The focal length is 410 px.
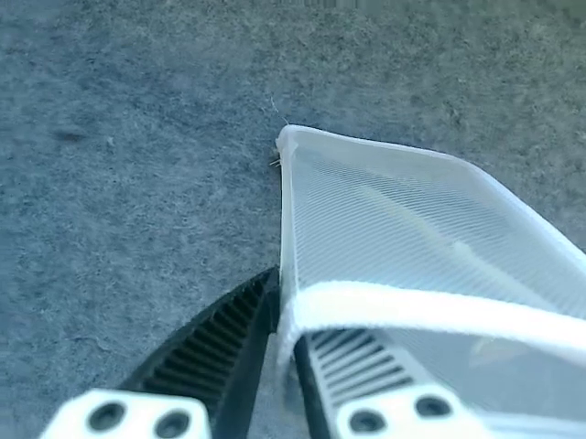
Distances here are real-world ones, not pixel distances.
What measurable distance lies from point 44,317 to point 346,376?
0.246 meters

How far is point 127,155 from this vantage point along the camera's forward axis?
0.282 meters

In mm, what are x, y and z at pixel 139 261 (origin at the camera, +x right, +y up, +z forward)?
(-100, -27, 272)

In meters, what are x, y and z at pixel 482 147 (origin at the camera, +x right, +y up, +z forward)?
(0.136, 0.052, 0.298)

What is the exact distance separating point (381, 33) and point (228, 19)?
113 millimetres

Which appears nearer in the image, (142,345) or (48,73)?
(142,345)

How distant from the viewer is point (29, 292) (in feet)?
0.873

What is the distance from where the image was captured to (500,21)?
314 mm

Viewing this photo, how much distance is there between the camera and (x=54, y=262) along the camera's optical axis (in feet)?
0.884

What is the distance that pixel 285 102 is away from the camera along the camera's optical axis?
0.294 meters

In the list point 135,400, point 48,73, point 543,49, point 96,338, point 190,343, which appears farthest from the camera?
point 543,49

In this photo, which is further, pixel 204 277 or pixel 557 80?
pixel 557 80

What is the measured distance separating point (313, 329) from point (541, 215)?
10.13 inches

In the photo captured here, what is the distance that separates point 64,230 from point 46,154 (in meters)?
0.054

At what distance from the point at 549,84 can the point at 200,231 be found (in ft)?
0.911

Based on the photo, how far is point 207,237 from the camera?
27.7cm

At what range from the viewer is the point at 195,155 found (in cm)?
28.5

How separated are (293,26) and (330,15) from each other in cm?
3.0

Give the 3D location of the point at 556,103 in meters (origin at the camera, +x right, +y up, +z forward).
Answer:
(0.195, 0.086, 0.306)

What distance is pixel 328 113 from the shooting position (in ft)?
0.967

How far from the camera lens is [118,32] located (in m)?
0.295

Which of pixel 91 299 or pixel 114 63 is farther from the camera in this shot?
pixel 114 63

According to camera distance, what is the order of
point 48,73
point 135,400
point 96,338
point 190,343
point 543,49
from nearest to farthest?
point 135,400 < point 190,343 < point 96,338 < point 48,73 < point 543,49
